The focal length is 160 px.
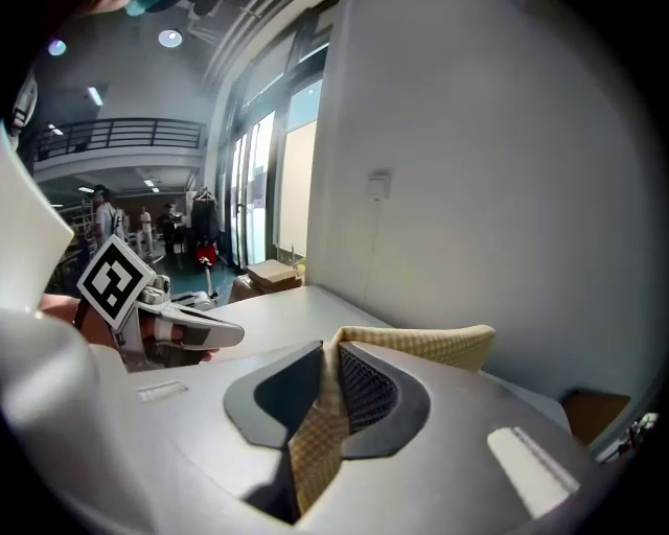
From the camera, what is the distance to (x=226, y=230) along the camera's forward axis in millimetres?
2620

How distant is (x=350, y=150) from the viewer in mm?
613

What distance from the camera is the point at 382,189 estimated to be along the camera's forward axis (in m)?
0.567

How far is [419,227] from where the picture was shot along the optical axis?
50.6 cm

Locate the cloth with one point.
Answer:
[418, 346]

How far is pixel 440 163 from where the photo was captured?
414 mm

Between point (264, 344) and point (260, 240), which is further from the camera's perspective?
point (260, 240)

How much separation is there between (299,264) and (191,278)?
2.139 meters

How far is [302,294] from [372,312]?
344 mm

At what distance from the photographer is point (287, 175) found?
4.564 feet

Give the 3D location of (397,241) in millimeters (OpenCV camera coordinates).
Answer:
(244, -89, 566)

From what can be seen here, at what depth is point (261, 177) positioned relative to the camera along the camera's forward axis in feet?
5.414

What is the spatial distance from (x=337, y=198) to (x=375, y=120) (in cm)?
38.3

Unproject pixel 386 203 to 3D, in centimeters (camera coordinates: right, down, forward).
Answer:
(20.6, -24.1, 56.9)

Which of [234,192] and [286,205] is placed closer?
[286,205]

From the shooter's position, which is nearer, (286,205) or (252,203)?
(286,205)

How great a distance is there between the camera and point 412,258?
1.764 ft

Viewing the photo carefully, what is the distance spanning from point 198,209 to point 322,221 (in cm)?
312.0
